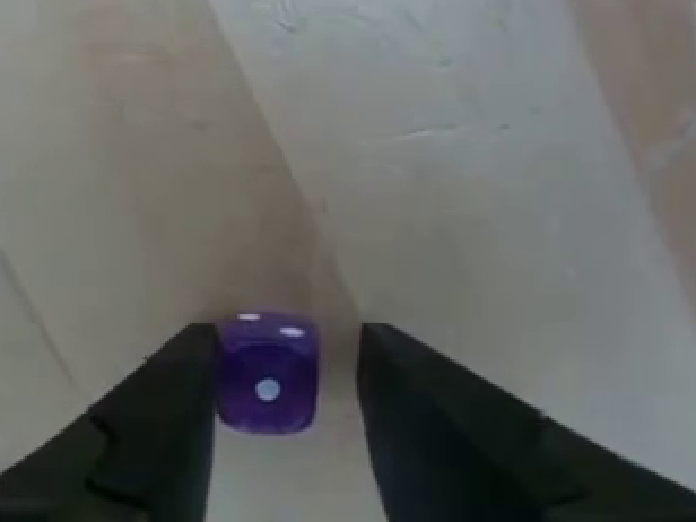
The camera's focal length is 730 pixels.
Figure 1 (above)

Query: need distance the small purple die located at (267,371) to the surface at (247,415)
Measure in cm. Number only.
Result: 0.7
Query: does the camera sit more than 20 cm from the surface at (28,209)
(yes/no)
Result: No
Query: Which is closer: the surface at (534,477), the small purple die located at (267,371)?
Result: surface at (534,477)
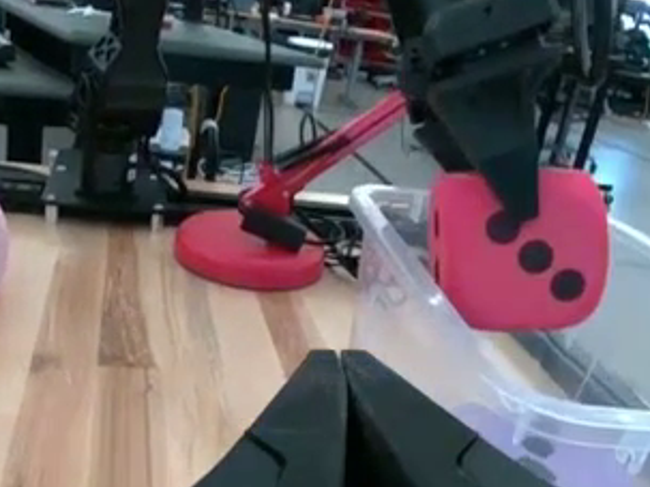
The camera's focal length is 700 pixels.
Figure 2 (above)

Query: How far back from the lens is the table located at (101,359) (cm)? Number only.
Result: 47.6
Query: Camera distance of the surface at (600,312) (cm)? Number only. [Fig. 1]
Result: 11.5
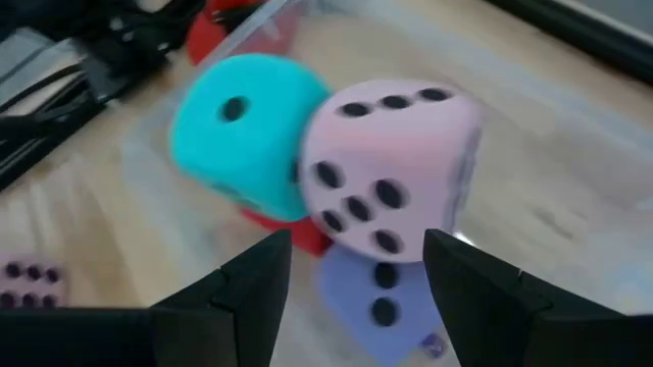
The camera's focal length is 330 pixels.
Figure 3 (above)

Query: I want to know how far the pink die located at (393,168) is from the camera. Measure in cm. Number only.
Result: 14.6
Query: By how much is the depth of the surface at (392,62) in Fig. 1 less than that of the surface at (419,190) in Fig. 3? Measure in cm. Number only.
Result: 4.4
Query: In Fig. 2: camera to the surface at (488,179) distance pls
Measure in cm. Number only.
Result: 33.9
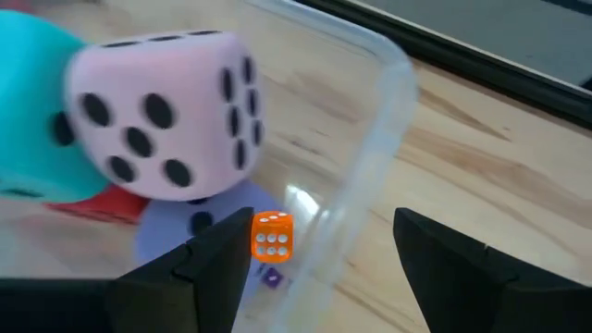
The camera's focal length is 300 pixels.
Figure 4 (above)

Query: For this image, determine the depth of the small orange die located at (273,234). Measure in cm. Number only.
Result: 9.8
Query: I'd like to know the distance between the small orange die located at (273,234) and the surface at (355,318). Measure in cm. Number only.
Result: 18.0
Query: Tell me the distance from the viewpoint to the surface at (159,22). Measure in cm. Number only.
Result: 35.5
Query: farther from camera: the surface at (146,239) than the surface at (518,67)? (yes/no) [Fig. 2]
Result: Yes
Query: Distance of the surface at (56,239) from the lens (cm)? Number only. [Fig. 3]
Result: 40.5
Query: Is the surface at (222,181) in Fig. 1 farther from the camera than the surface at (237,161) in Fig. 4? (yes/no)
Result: No
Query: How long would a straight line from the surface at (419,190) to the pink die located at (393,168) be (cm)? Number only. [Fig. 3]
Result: 1.5
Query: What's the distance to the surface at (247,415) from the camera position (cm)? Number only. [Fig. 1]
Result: 10.2
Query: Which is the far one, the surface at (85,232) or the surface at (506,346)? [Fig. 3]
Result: surface at (85,232)
